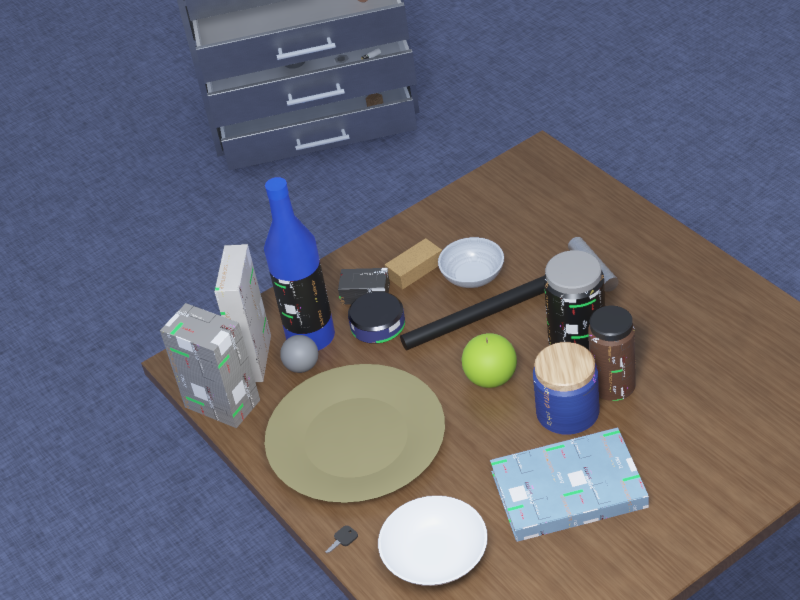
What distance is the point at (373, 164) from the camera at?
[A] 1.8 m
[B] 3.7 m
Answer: B
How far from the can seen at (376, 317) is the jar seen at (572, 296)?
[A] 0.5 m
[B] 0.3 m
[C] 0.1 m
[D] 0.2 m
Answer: B
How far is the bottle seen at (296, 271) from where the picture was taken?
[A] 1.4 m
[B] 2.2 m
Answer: B
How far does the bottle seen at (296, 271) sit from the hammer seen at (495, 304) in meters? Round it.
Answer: 0.3 m.
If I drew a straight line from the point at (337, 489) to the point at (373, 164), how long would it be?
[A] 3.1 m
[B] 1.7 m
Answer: B
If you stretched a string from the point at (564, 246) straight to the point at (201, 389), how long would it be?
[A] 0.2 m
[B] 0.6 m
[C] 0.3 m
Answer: B
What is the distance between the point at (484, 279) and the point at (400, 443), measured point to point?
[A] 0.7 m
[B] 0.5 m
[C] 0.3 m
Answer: C
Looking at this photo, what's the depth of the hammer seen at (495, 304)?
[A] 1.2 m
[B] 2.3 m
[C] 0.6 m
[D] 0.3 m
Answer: B
